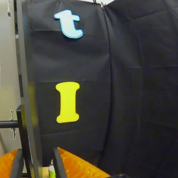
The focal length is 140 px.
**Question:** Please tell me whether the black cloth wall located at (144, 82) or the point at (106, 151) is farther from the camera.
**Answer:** the point at (106, 151)

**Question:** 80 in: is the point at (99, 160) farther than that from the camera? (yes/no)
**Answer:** no

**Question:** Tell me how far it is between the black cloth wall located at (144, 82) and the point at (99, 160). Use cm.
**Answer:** 85.4 cm

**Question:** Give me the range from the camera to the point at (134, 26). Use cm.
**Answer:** 83.1 cm

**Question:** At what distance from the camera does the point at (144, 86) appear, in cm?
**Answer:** 85.0 cm

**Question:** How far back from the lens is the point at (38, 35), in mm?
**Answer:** 764 mm

